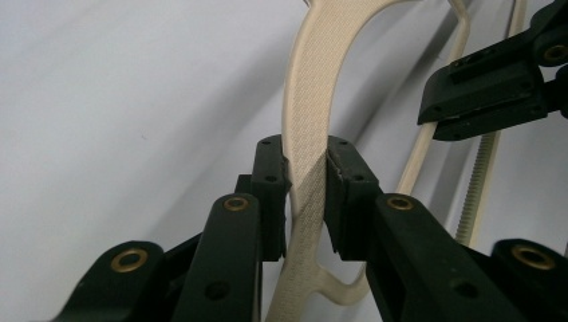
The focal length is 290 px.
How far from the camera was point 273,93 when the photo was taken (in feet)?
0.533

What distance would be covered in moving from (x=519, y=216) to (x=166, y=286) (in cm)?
19.4

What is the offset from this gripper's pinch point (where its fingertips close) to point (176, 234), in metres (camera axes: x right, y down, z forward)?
(-0.053, 0.037, 0.022)

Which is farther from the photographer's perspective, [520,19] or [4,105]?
[520,19]

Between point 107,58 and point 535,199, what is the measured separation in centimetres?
25.6

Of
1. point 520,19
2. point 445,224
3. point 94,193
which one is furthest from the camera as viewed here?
point 520,19

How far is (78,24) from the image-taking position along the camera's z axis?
0.501 ft

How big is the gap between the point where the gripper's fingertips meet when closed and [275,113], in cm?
5.6

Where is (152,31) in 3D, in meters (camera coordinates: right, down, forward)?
(-0.073, -0.072, 0.160)

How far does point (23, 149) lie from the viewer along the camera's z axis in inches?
5.06

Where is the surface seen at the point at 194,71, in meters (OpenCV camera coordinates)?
(-0.048, -0.048, 0.157)

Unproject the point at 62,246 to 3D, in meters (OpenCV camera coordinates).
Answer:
(-0.092, 0.035, 0.120)

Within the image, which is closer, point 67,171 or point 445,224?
point 67,171

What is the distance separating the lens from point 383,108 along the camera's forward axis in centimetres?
17.4

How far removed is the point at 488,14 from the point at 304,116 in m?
0.223

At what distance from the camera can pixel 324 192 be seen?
3.67 inches

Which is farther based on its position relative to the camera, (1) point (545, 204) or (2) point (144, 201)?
(1) point (545, 204)

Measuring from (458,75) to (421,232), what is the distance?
0.243 ft

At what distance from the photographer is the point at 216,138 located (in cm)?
14.8

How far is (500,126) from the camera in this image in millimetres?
109

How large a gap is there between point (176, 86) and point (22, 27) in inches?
3.19

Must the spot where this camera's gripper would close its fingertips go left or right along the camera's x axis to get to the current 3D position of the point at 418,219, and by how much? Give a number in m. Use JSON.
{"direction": "right", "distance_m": 0.026}

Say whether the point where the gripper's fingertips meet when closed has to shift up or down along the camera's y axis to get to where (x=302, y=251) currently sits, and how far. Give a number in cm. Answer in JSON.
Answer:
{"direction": "down", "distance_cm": 3.2}

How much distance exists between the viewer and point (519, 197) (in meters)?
0.173

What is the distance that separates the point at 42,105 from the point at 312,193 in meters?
0.136

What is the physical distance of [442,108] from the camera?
11.1 centimetres

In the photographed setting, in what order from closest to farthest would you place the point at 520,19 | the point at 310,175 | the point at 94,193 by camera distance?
the point at 310,175 < the point at 94,193 < the point at 520,19
